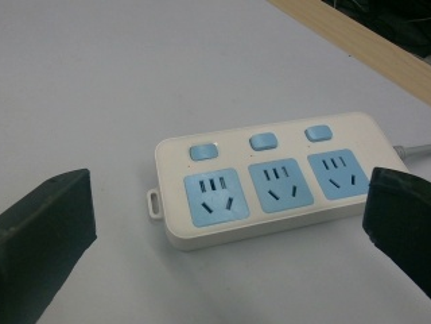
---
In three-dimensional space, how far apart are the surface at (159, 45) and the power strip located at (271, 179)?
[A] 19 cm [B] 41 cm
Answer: A
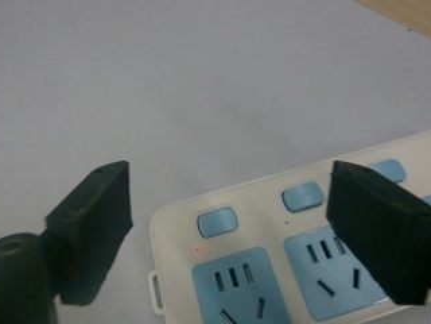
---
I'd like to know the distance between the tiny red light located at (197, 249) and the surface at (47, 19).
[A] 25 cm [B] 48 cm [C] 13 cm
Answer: A
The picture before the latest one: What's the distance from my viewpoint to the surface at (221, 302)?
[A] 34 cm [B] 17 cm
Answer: B
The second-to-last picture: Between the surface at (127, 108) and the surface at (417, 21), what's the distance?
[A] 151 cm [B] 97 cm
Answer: A
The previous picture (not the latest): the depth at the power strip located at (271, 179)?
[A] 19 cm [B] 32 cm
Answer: A
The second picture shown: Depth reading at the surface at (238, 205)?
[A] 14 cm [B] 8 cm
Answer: A
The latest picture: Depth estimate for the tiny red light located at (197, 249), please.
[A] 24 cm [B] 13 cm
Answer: B
